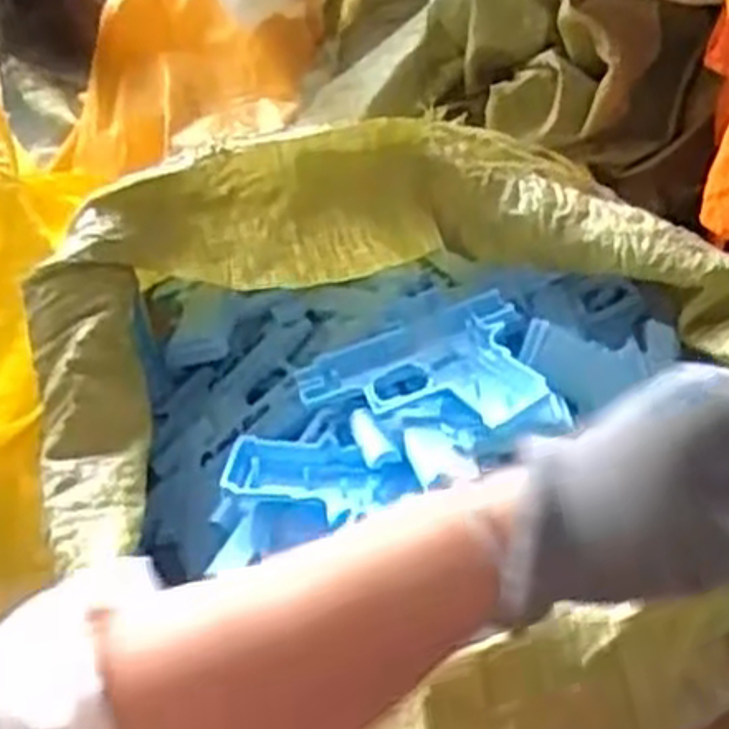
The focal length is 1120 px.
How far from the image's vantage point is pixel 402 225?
0.772m

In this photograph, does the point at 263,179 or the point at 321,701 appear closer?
the point at 321,701

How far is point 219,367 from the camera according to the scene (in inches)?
32.18

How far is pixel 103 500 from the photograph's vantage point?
0.660 m

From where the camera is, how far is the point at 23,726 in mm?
356

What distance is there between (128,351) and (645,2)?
2.310 feet

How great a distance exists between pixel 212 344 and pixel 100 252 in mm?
116

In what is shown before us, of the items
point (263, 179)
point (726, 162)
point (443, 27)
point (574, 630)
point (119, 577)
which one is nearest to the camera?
point (119, 577)

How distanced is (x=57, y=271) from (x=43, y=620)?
0.367 metres

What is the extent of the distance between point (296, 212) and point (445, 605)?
17.66 inches

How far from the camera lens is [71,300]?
0.723 m

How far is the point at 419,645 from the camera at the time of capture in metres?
0.375

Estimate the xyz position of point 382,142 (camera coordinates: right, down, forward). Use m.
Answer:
(0.012, -0.152, 0.764)

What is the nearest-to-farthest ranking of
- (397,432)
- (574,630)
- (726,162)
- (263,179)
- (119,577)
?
(119,577)
(574,630)
(397,432)
(263,179)
(726,162)

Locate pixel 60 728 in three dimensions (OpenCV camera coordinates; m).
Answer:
(-0.087, 0.104, 0.353)

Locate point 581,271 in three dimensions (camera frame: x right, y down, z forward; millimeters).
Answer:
(143, -61, 730)

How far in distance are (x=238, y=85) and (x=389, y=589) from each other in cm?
118.6

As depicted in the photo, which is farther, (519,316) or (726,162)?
(726,162)

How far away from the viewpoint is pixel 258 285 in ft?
2.605

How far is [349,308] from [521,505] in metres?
0.470

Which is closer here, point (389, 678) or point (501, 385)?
point (389, 678)

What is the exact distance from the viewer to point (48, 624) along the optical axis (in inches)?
15.17

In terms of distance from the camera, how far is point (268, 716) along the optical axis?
0.381 meters
